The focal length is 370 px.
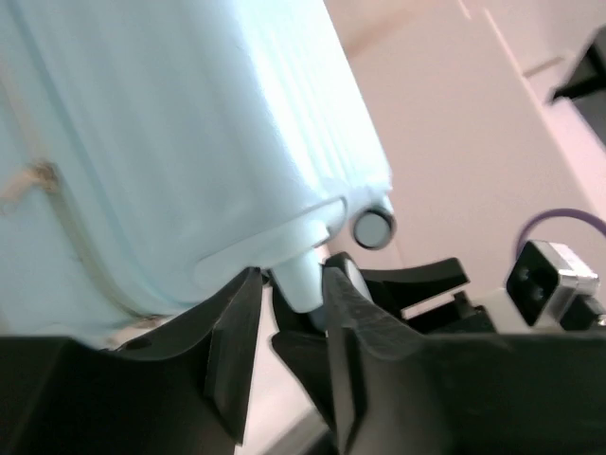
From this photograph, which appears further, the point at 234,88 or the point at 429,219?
the point at 429,219

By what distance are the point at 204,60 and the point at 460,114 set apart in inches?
29.54

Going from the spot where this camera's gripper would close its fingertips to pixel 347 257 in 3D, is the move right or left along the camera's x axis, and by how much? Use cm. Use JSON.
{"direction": "right", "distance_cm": 3.0}

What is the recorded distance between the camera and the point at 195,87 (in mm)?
171

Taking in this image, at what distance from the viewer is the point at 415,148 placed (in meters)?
0.83

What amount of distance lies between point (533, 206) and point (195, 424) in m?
0.81

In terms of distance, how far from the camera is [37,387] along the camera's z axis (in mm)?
31

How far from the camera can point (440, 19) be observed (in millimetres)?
816

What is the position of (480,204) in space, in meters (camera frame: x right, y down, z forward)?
(0.364, -0.059, 0.767)

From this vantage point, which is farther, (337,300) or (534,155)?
(534,155)

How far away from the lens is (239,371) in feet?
0.30

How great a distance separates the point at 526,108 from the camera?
0.73m

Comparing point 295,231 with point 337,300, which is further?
point 295,231

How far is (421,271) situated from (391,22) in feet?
2.66

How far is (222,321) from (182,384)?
0.04m

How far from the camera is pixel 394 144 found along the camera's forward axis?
852mm

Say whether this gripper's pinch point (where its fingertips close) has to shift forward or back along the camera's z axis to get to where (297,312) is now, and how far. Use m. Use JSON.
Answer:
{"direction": "forward", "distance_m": 0.035}

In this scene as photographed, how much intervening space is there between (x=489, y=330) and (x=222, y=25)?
8.67 inches

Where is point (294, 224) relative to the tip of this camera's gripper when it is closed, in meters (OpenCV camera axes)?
(0.001, -0.020, 0.021)

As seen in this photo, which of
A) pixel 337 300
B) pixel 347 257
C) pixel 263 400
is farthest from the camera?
pixel 263 400

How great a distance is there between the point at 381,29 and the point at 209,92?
0.85 metres

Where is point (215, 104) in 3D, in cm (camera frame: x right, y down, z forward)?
(-4.2, -5.9, 17.1)

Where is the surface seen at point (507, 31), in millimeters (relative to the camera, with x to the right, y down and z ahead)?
(415, -414, 754)

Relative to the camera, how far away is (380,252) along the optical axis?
2.804ft

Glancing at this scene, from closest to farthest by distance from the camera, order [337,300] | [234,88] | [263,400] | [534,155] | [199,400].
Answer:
[199,400] → [337,300] → [234,88] → [263,400] → [534,155]

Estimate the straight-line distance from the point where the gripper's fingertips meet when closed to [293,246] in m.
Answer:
0.02

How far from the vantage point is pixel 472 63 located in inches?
30.83
